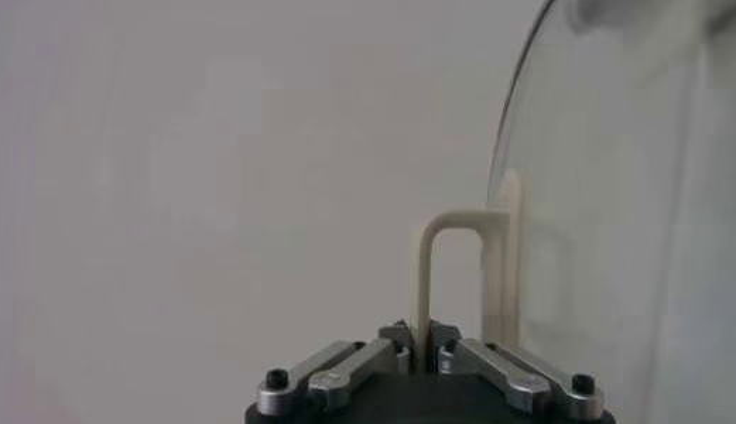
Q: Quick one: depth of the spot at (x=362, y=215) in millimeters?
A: 608
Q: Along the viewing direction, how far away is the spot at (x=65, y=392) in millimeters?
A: 681
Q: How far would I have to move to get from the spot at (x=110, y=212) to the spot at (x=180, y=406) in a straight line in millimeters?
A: 285
